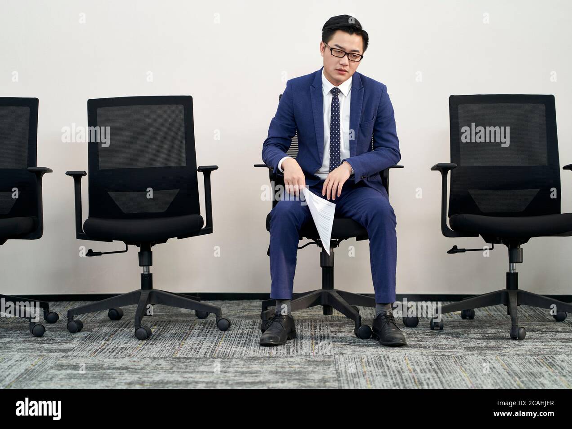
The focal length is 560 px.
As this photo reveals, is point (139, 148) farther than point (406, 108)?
No

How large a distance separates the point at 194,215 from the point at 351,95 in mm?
834

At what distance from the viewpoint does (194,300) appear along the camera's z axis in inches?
95.2

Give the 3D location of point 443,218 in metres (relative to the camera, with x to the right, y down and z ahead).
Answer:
(0.68, 0.02, 2.38)

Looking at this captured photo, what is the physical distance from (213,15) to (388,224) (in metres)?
1.57

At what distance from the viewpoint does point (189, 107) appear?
2503 millimetres

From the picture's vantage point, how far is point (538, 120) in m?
2.51

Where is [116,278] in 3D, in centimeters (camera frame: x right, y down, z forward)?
(-92, 35, 303)

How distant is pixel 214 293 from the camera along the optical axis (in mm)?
3025

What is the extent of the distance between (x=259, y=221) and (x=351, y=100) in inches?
37.5

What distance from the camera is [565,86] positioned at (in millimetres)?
2892

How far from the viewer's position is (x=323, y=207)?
7.02 feet

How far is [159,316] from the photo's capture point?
8.67 ft

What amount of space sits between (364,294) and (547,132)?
121cm

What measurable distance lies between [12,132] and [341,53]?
1.54 metres

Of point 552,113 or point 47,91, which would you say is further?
point 47,91

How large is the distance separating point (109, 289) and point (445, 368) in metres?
1.94

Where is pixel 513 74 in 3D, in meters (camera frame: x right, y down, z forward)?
(1.19, -0.73, 2.91)

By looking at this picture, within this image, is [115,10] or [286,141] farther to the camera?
[115,10]

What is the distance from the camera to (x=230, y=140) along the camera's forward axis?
2.98 m

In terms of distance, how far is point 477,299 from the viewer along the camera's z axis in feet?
7.69
